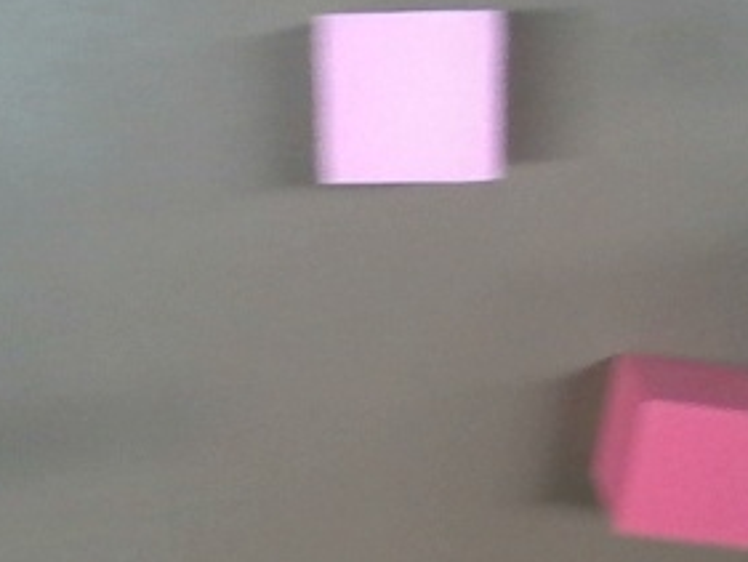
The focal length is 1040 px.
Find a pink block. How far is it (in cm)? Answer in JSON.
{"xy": [696, 438], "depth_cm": 41.3}
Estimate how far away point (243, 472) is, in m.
0.477
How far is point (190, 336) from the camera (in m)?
0.455
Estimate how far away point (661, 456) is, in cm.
41.6
